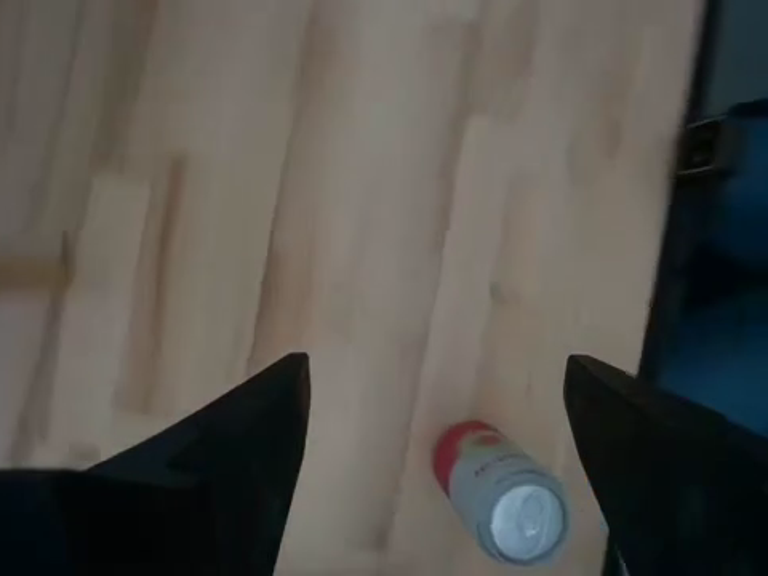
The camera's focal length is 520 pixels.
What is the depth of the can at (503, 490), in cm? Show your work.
Physical size ≈ 5.9 cm
Endpoints: (470, 530), (530, 459)
Size in the image = √((530 − 470)² + (530 − 459)²) = 93 px
Distance = focal length × physical size ÷ size in the image = 520 × 5.9 ÷ 93 = 33.0 cm
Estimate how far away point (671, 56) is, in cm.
45.9
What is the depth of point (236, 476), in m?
0.067
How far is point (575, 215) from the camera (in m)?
0.446
